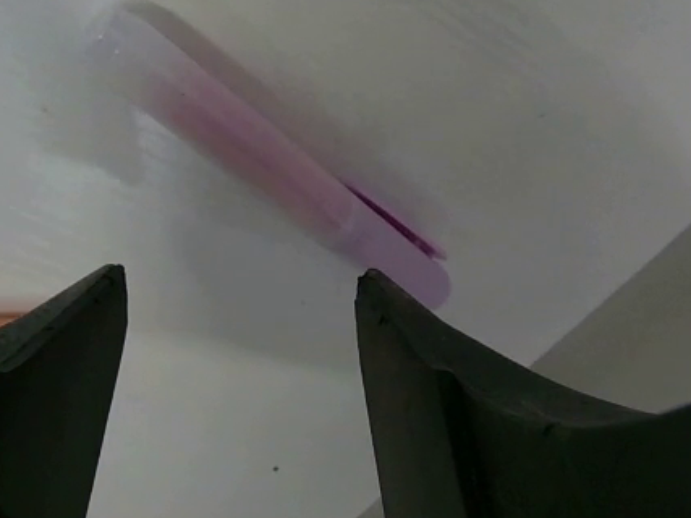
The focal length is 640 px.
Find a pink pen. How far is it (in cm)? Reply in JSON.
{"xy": [169, 84], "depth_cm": 15.1}
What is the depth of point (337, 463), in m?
0.253
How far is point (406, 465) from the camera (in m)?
0.094
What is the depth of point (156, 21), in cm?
14.2
